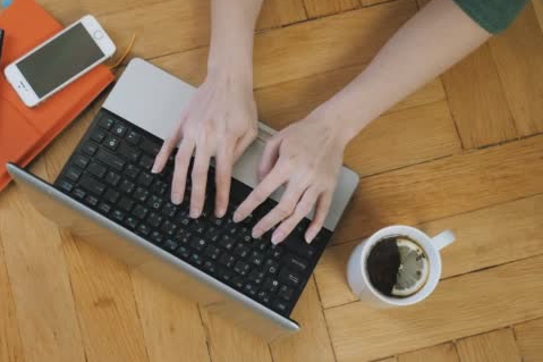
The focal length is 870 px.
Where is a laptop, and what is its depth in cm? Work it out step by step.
Pixel: (163, 222)
Edge pixels: (82, 141), (299, 294)
Span in pixels = √((299 − 82)² + (294 − 141)²) = 266 px
Actual span ≈ 29.0 cm
Depth = focal length × actual span ÷ span in pixels = 870 × 29.0 ÷ 266 = 94.8 cm
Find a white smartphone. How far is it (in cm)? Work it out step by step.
Pixel: (59, 60)
Edge pixels: (14, 89), (104, 32)
Span in pixels = √((104 − 14)² + (89 − 32)²) = 107 px
Actual span ≈ 12.6 cm
Depth = focal length × actual span ÷ span in pixels = 870 × 12.6 ÷ 107 = 102.4 cm
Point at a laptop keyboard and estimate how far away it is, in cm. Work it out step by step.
Pixel: (171, 225)
Edge pixels: (76, 150), (303, 286)
Span in pixels = √((303 − 76)² + (286 − 150)²) = 265 px
Actual span ≈ 28.8 cm
Depth = focal length × actual span ÷ span in pixels = 870 × 28.8 ÷ 265 = 94.6 cm
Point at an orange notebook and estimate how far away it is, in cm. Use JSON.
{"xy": [13, 119], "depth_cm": 101.7}
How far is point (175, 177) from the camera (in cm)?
92.7
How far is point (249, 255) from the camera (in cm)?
94.1
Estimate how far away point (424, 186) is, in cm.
101.0
